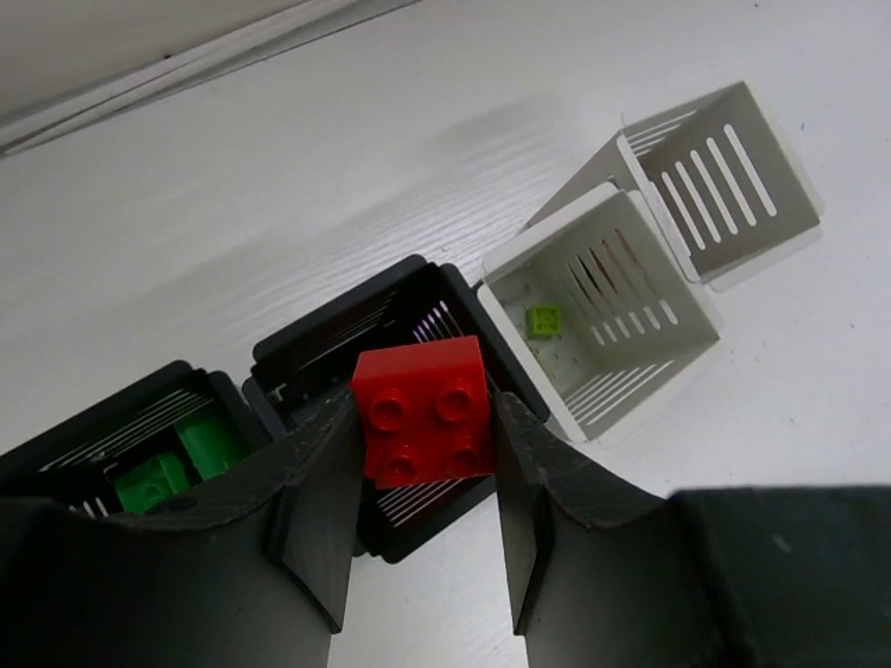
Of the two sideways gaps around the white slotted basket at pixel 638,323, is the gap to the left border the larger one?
yes

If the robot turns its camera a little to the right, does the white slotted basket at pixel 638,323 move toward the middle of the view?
yes

